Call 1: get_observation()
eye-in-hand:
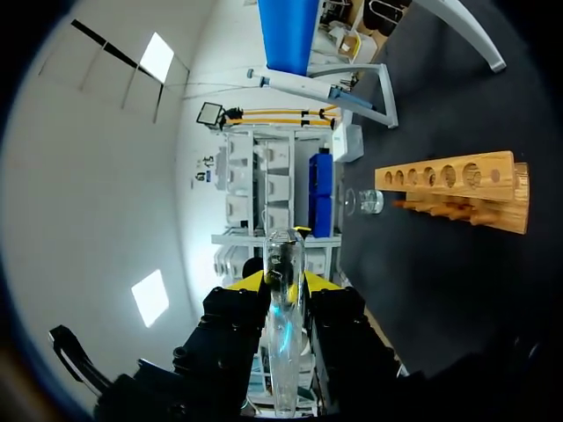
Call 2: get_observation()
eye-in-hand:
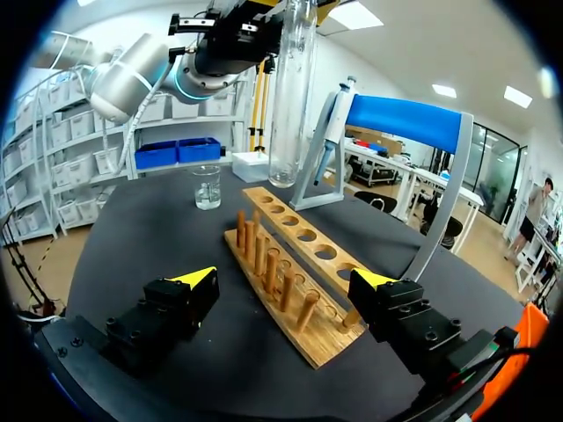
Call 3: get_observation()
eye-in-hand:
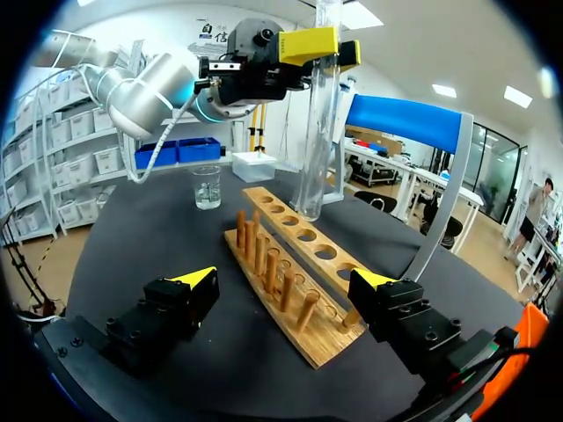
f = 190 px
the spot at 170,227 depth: 30 cm
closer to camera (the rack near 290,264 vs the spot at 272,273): the spot at 272,273
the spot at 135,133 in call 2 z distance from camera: 132 cm
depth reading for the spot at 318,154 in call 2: 38 cm
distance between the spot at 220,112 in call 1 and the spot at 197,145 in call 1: 98 cm
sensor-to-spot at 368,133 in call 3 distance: 288 cm
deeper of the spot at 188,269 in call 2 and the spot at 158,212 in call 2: the spot at 158,212 in call 2
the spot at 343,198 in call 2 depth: 50 cm
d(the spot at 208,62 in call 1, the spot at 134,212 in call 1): 256 cm
